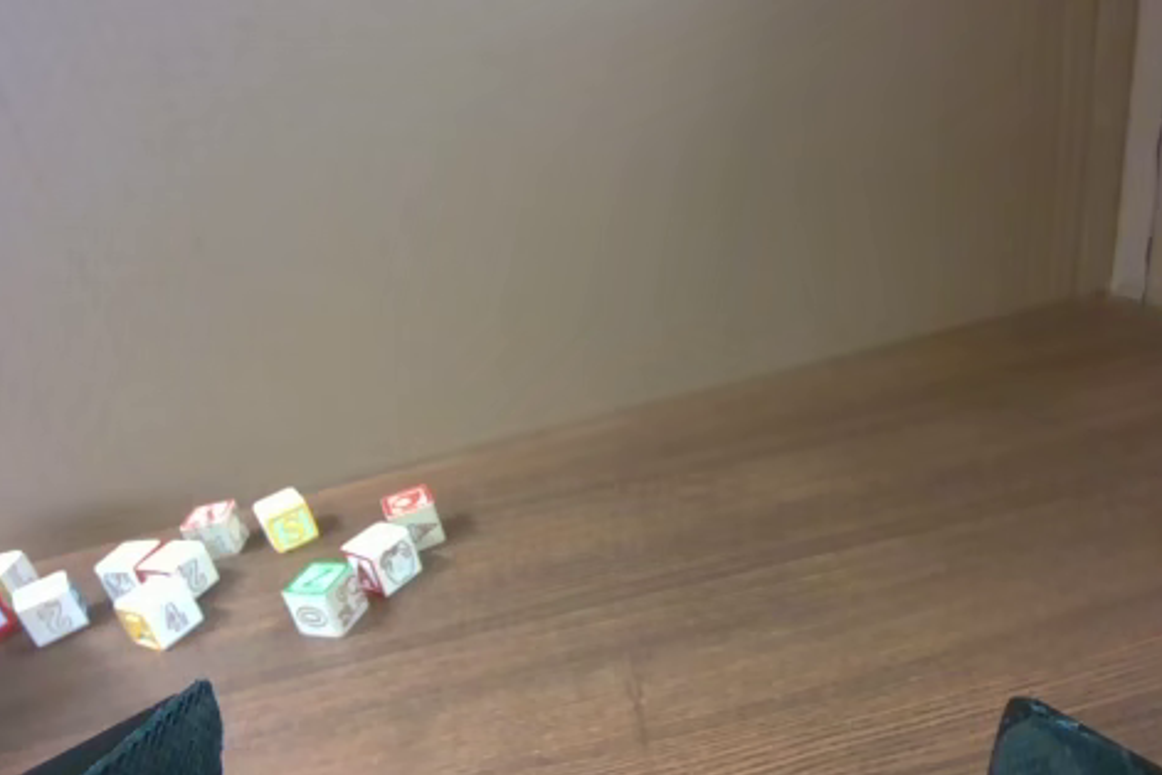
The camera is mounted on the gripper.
Before I do anything, I need to know how wide the tree cube at (381, 551) is.
(a) 34 millimeters
(b) 59 millimeters
a
Can you tell how far the tree-marked cube at (53, 613) is from the camera?
(a) 294 millimeters
(b) 1359 millimeters
(c) 490 millimeters
(d) 816 millimeters
c
What is the depth value of the tree cube at (381, 551)?
(a) 458 millimeters
(b) 255 millimeters
a
